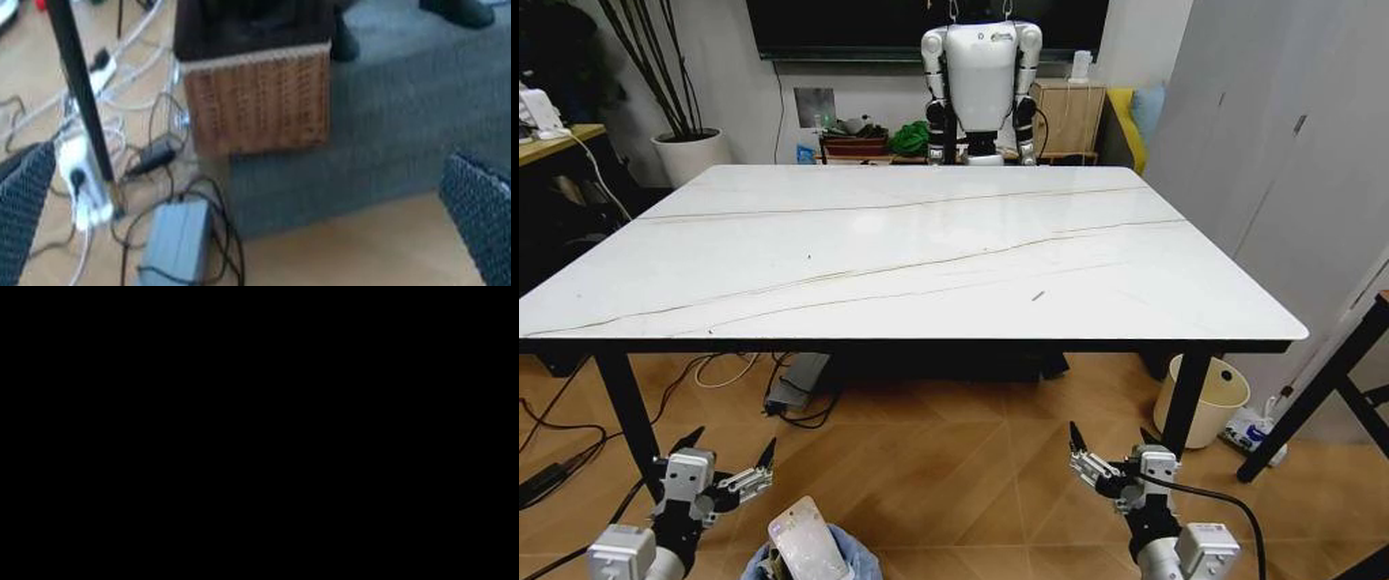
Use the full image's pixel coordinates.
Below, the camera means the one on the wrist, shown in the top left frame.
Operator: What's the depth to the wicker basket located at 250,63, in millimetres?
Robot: Around 1019 millimetres.
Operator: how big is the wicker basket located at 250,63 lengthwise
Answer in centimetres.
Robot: Around 30.3 centimetres.
